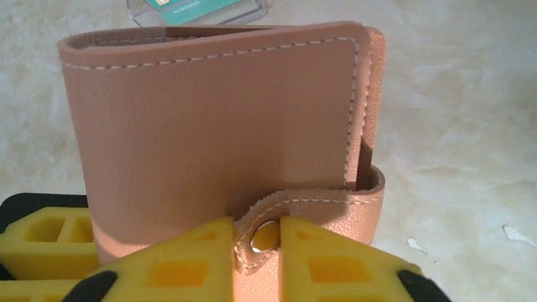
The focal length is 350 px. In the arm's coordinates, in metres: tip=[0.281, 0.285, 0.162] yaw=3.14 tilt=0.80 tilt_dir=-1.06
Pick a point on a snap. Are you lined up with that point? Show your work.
Snap: at (265, 235)
Where the gripper would land if lowered vertically: (257, 234)
Gap right in the image ≈ 0.005 m
Gap up in the image ≈ 0.001 m
Image right, in the arm's axes = (cos(yaw), sin(yaw)) = (cos(3.14), sin(3.14)) = (-1.000, 0.002)
Image up, in the arm's axes = (-sin(yaw), cos(yaw)) = (-0.002, -1.000)
Move = gap right * image right + gap up * image up = 0.005 * (-1.000, 0.002) + 0.001 * (-0.002, -1.000) = (-0.005, -0.001) m
Target = tip + move = (0.281, 0.285) + (-0.005, -0.001) = (0.276, 0.284) m
Length of the move = sqrt((-0.005)^2 + (-0.001)^2) = 0.005 m
Lined up (within 0.02 m)? 0.005 < 0.02, so yes
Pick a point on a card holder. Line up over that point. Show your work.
Card holder: at (212, 117)
Where the gripper would land if lowered vertically: (257, 234)
Gap right in the image ≈ 0.001 m
Gap up in the image ≈ 0.028 m
Image right, in the arm's axes = (cos(yaw), sin(yaw)) = (cos(3.14), sin(3.14)) = (-1.000, 0.002)
Image up, in the arm's axes = (-sin(yaw), cos(yaw)) = (-0.002, -1.000)
Move = gap right * image right + gap up * image up = 0.001 * (-1.000, 0.002) + 0.028 * (-0.002, -1.000) = (-0.001, -0.028) m
Target = tip + move = (0.281, 0.285) + (-0.001, -0.028) = (0.280, 0.257) m
Length of the move = sqrt((-0.001)^2 + (-0.028)^2) = 0.028 m
Lined up to begin with (within 0.02 m)? 0.028 >= 0.02, so no
